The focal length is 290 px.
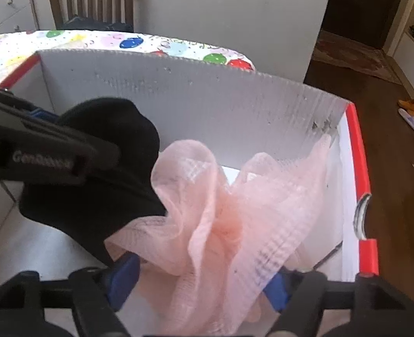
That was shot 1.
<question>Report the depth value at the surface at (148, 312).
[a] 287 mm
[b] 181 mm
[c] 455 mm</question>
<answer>[b]</answer>
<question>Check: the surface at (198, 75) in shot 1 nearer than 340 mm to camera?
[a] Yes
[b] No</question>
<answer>[a]</answer>
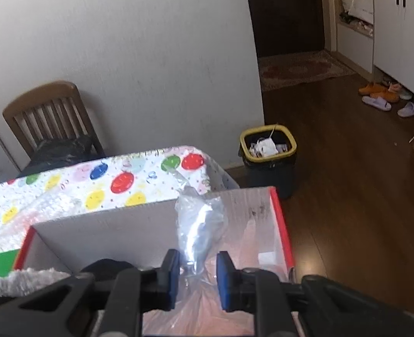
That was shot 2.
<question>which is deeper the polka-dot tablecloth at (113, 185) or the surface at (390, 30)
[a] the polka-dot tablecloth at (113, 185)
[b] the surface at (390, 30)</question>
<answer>[b]</answer>
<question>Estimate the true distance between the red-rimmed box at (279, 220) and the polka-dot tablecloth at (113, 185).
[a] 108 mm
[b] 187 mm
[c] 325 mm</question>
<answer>[c]</answer>
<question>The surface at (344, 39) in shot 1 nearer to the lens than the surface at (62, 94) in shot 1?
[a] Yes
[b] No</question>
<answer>[b]</answer>
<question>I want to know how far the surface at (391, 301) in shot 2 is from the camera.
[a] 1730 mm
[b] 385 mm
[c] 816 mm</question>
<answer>[c]</answer>
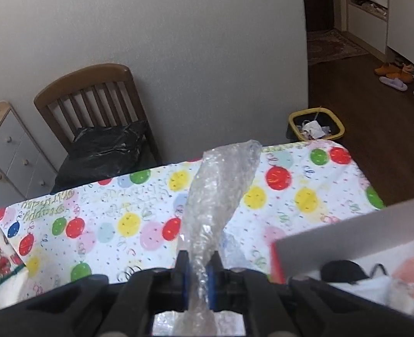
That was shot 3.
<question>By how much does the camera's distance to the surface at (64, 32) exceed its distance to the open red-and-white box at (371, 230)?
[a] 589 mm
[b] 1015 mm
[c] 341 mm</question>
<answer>[a]</answer>
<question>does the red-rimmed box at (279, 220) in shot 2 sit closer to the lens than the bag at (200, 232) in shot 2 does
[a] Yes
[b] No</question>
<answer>[b]</answer>
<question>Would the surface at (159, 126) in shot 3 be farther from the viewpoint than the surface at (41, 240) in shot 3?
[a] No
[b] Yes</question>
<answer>[b]</answer>
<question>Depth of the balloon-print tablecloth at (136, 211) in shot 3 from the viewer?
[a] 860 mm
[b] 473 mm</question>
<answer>[b]</answer>
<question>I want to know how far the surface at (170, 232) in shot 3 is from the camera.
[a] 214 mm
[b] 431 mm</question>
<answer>[b]</answer>
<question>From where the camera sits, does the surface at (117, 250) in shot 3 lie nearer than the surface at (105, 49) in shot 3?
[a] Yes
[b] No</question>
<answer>[a]</answer>
